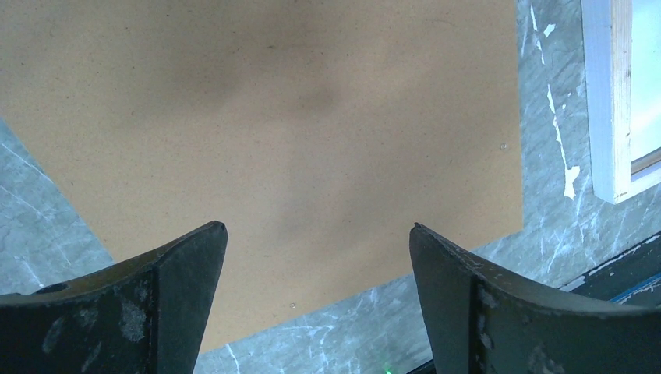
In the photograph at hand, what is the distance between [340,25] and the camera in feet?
0.650

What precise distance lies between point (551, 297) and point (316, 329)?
0.261 m

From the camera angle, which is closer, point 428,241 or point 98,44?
point 428,241

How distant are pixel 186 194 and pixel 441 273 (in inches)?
6.98

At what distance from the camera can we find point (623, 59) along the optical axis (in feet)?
0.734

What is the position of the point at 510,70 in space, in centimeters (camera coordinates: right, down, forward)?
(12.5, -8.2, 23.1)

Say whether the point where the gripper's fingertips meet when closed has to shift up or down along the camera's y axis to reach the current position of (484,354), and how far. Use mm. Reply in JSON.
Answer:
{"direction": "down", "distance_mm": 21}

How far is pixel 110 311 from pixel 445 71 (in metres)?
0.222

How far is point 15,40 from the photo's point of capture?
171 millimetres

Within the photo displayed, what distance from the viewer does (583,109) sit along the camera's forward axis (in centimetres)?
25.7

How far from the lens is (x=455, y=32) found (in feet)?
0.698

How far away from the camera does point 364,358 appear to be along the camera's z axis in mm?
333

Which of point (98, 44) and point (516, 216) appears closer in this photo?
point (98, 44)

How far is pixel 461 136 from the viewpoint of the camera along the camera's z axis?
0.246m

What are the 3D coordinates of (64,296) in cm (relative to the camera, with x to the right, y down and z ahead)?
(-5.4, 2.2, 6.8)

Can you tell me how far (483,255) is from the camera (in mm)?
303

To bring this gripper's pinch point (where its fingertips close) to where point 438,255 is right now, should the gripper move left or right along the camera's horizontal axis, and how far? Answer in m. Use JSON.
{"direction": "right", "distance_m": 0.042}

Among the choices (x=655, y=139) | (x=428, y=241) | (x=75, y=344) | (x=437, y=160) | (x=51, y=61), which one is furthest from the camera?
(x=655, y=139)

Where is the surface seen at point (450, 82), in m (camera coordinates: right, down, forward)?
(0.082, -0.072, 0.227)

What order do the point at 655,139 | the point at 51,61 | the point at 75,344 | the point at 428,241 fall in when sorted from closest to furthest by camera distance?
the point at 75,344, the point at 428,241, the point at 51,61, the point at 655,139

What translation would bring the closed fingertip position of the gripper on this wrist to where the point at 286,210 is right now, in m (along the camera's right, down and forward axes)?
(-0.025, -0.002, 0.095)

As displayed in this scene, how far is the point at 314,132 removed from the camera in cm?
22.4

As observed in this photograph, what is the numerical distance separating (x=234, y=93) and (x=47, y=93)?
0.100 m

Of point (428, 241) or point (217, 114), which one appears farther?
point (217, 114)

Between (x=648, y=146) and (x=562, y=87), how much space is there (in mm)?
112

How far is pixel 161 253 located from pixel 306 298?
0.198m

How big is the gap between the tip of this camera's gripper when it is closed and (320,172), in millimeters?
92
